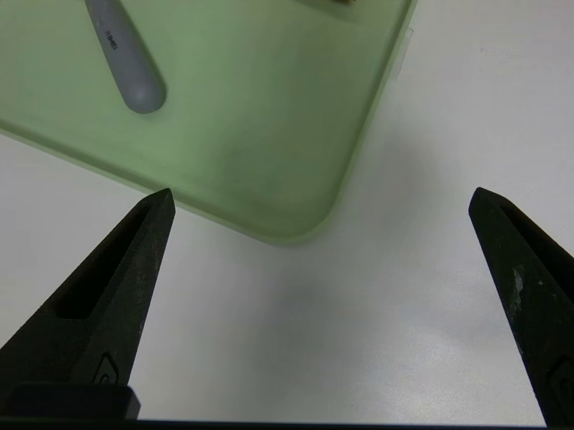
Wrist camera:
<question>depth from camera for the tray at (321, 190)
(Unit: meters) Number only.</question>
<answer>0.223</answer>
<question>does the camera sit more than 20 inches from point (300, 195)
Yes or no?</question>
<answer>no</answer>
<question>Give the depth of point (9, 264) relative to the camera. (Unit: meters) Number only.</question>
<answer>0.264</answer>
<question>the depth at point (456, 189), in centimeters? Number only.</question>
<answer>21.1</answer>
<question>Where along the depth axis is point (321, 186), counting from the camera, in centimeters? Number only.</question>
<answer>22.3</answer>
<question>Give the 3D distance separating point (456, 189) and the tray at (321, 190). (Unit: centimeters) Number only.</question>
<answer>7.4</answer>
